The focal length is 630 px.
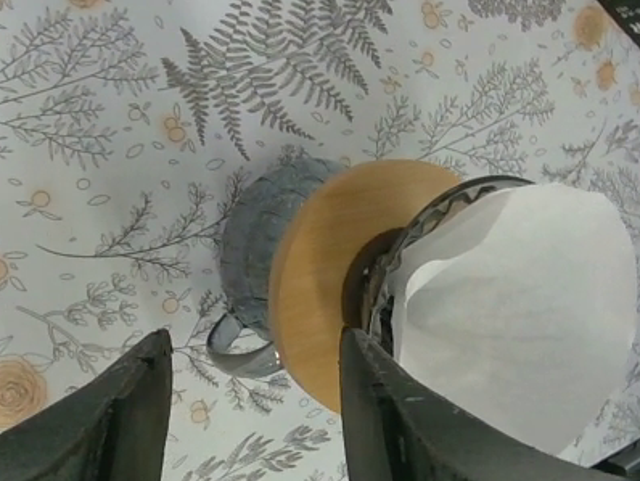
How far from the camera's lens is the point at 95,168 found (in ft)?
1.04

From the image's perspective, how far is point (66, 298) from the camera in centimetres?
31.6

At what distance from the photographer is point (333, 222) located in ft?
0.87

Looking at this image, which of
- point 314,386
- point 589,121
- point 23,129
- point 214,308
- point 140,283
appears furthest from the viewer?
point 589,121

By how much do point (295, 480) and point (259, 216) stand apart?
0.17m

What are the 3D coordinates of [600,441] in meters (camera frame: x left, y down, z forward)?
(-0.235, 0.170, 0.544)

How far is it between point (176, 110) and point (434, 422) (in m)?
0.28

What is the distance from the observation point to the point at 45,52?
0.979 ft

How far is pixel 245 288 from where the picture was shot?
361 mm

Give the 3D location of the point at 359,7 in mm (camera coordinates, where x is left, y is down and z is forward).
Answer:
(-22, -137, 381)

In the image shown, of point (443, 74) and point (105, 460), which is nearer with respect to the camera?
point (105, 460)

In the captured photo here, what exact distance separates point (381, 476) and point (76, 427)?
0.05 metres

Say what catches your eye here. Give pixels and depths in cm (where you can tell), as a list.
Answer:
- coffee filter [526, 304]
- dripper [325, 280]: 26.6 cm

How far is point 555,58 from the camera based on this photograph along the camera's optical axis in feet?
1.52

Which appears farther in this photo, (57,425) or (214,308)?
(214,308)

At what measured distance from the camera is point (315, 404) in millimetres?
400

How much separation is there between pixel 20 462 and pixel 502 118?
0.42 meters

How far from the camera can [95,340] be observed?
12.83 inches
